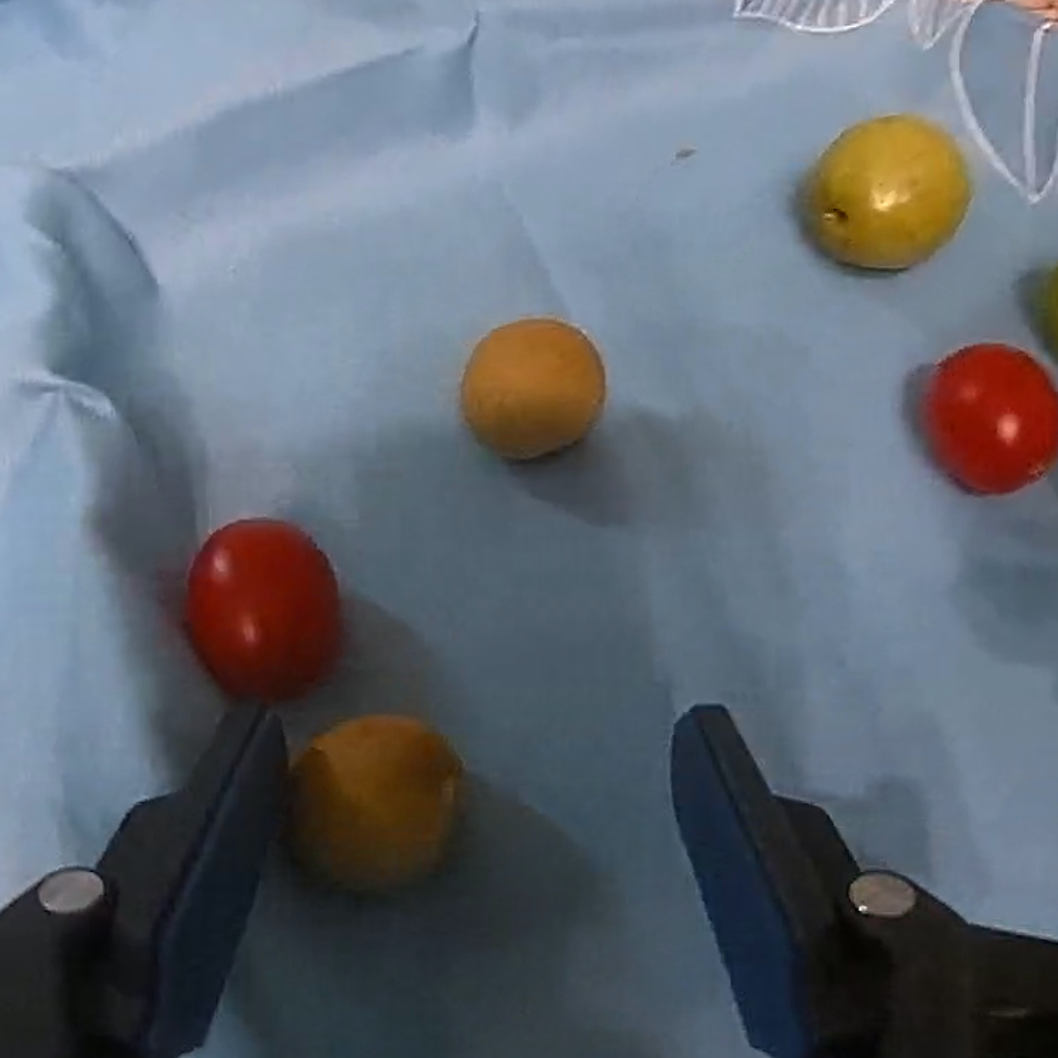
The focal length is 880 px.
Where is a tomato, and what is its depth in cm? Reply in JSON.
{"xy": [263, 606], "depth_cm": 13.2}
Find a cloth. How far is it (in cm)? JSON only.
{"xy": [63, 170], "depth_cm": 17.5}
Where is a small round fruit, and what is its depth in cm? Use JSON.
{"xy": [378, 799], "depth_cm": 11.2}
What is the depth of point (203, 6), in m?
0.207
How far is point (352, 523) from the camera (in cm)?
16.0
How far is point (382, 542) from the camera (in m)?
0.158
